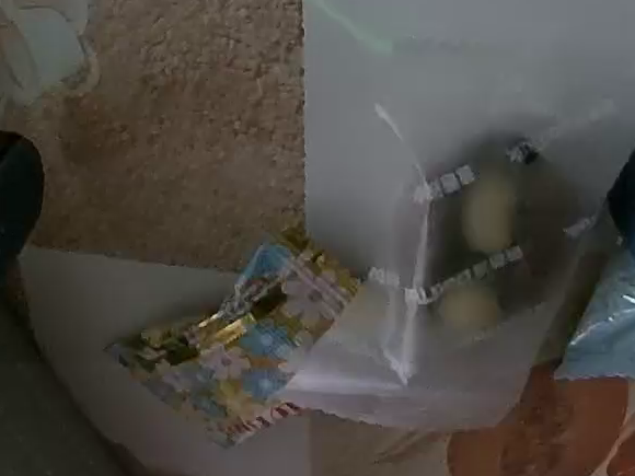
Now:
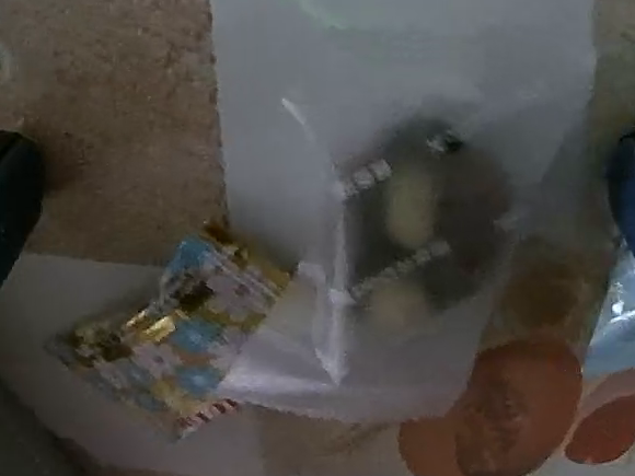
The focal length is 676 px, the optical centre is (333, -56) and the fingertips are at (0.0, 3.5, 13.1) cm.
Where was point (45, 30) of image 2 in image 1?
[136, 36]
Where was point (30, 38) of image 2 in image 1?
[120, 44]
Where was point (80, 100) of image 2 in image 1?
[166, 105]
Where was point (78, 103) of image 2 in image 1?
[164, 109]
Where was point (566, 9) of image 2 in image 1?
out of view
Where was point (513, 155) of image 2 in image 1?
[584, 167]
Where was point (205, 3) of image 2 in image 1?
[298, 18]
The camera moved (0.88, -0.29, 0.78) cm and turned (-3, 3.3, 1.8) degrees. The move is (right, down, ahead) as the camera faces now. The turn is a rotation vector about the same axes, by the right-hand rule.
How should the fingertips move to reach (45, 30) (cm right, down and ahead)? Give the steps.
In image 1: (136, 36)
Lens distortion: too large to triangulate
Depth ≈ 11.3 cm
Right of the camera ≈ -5.2 cm
Down from the camera ≈ 1.5 cm
From the fingertips = (right, down, depth) − fingertips = (-5.2, 1.5, 11.3) − (0.0, 3.5, 13.1) = (-5.2, -2.0, -1.8) cm
Between the fingers? no
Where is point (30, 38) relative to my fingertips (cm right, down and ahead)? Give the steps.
In image 1: (120, 44)
Lens distortion: too large to triangulate
Depth ≈ 11.3 cm
Right of the camera ≈ -5.5 cm
Down from the camera ≈ 1.7 cm
From the fingertips = (right, down, depth) − fingertips = (-5.5, 1.7, 11.3) − (0.0, 3.5, 13.1) = (-5.5, -1.8, -1.8) cm
Between the fingers? no
